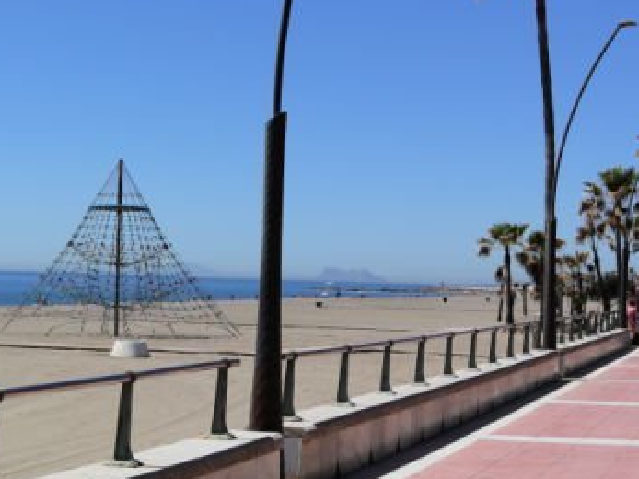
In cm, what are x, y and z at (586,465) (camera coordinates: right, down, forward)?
(259, 219, 1324)

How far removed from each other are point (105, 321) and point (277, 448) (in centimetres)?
4897

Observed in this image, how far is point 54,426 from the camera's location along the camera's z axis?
1205cm

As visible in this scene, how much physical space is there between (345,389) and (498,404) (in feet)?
23.1

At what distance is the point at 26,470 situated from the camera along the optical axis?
7654 mm

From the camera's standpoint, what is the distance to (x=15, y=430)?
11319 mm

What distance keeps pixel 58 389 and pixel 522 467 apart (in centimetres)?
658

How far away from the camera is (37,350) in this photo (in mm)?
39720

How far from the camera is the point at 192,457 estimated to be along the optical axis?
8889 millimetres

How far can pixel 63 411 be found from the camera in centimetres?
1807

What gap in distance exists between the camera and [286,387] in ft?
38.1

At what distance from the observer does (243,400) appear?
2381 centimetres

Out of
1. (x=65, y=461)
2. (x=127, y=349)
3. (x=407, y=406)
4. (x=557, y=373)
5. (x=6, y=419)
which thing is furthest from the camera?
(x=127, y=349)

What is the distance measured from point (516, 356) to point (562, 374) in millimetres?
2376

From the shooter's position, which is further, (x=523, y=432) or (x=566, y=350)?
(x=566, y=350)

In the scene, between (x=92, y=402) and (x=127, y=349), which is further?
(x=127, y=349)

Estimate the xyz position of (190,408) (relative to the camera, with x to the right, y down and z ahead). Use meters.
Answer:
(-1.74, 2.27, 17.76)

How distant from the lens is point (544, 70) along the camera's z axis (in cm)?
3241

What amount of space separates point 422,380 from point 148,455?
7230mm

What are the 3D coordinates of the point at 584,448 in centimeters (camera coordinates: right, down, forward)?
(285, 225, 1465)

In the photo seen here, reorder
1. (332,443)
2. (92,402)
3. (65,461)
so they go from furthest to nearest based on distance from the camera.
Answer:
(92,402), (332,443), (65,461)

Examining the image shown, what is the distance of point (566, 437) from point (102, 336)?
35.2 metres
